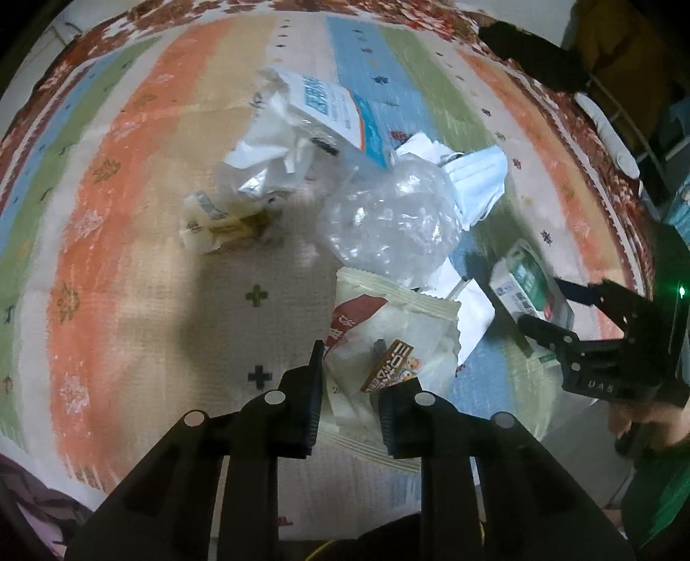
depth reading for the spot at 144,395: 5.3 in
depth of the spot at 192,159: 7.9 in
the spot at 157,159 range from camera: 7.6 in
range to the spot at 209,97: 9.1 in
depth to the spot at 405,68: 12.5 in
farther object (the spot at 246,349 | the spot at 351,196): the spot at 246,349
